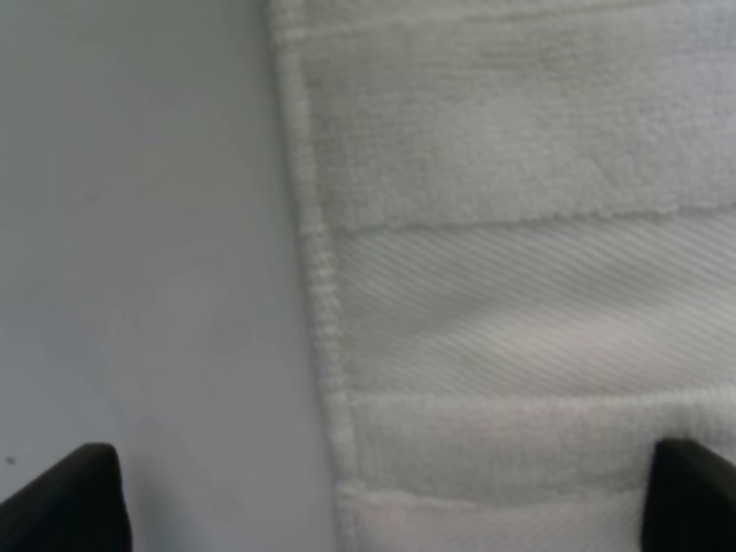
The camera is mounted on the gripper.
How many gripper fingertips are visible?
Two fingertips.
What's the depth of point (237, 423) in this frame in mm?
Approximately 128 mm
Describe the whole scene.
A pale cloth with alternating fuzzy and smooth woven bands and a stitched edge lies on the right side of a plain grey surface. The surface on the left is mostly bare, with a couple of small dark specks. Dark gripper fingertips poke in at the two bottom corners.
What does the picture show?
A close-up of a whitish, banded cloth on a smooth grey surface, with two dark gripper tips at the bottom.
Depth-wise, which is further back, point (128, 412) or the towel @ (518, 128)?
Point (128, 412)
